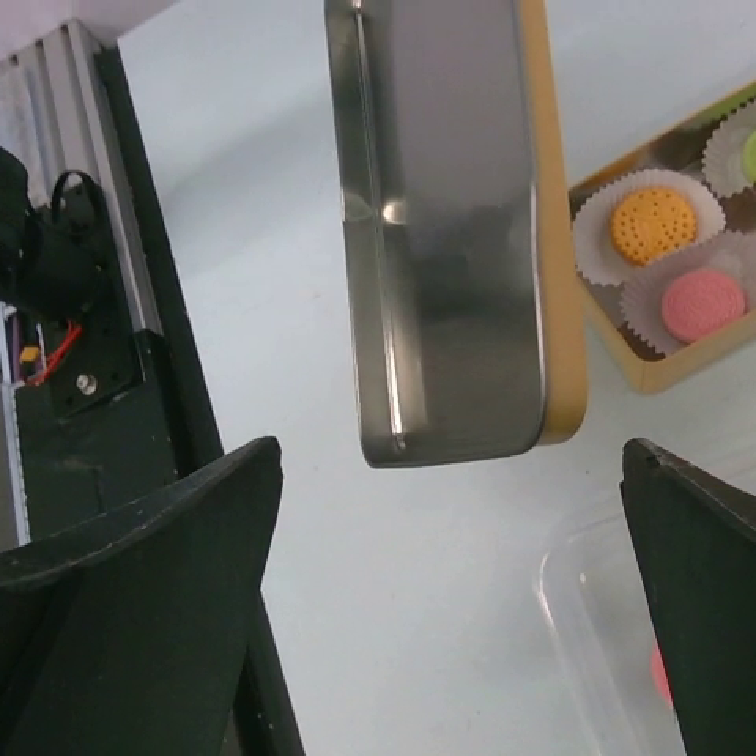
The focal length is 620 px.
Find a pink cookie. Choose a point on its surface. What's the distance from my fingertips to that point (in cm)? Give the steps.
Where the fingertips would meet: pixel (449, 452), depth ≈ 14.9 cm
Pink cookie: pixel (704, 300), depth ≈ 33.9 cm
Forward = object depth − fingertip depth = 33.9 − 14.9 = 19.0 cm
Right of the fingertips ≈ 13.9 cm
Down from the fingertips ≈ -6.2 cm
Straight-line distance = √(forward² + right² + down²) = √(19.0² + 13.9² + (-6.2)²) = 24.3 cm
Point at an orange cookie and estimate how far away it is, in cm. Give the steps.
Location: (652, 224)
Opposite edges: (613, 241), (689, 203)
Size in the image = √((689 − 613)² + (241 − 203)²) = 85 px
True size ≈ 4.8 cm
Distance from the camera = focal length × true size / size in the image = 620 × 4.8 / 85 = 35.0 cm
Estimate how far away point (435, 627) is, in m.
0.336
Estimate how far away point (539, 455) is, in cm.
35.0
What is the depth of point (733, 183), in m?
0.355
